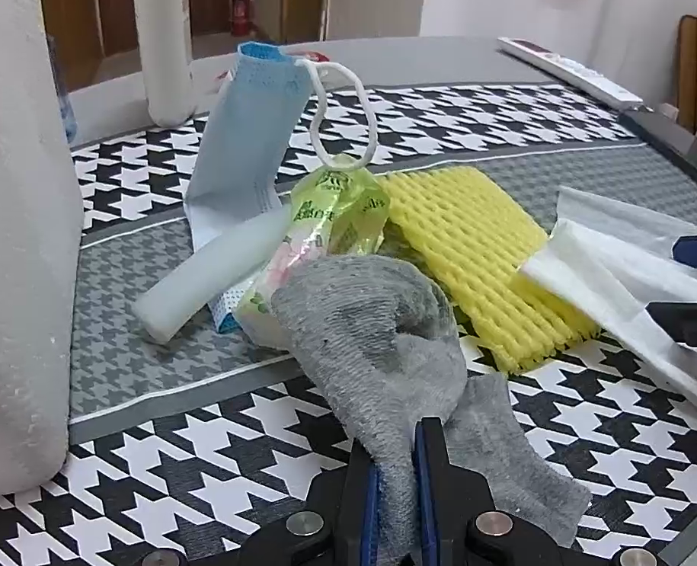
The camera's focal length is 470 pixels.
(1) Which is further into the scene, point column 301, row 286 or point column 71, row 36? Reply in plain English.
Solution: Point column 71, row 36, I'd say.
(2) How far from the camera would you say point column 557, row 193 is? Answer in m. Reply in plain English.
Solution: Point column 557, row 193 sits about 0.262 metres away.
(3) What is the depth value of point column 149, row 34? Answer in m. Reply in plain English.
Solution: 0.261 metres or so.
